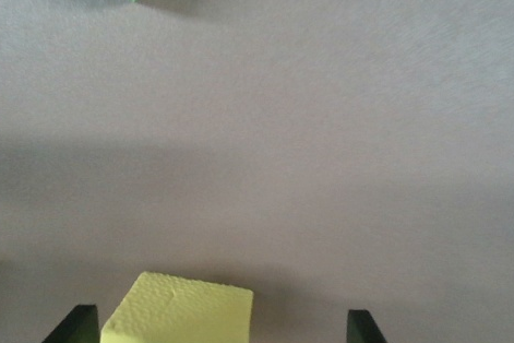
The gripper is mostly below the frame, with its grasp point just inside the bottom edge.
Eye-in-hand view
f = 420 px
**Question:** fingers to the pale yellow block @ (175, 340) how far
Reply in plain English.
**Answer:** 1.9 centimetres from the fingertips.

